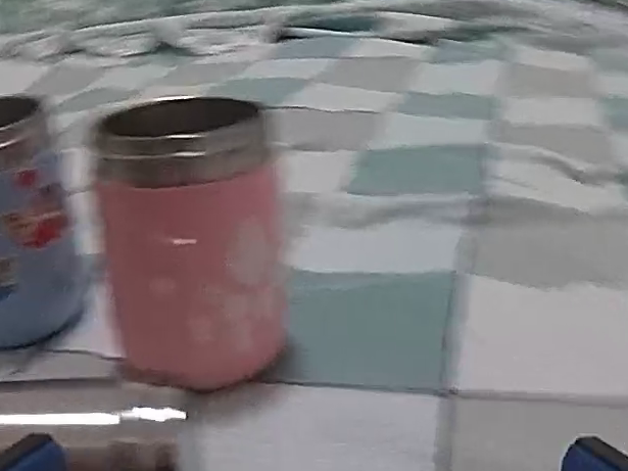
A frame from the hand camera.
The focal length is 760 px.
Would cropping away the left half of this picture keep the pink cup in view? no
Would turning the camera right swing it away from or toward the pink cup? away from
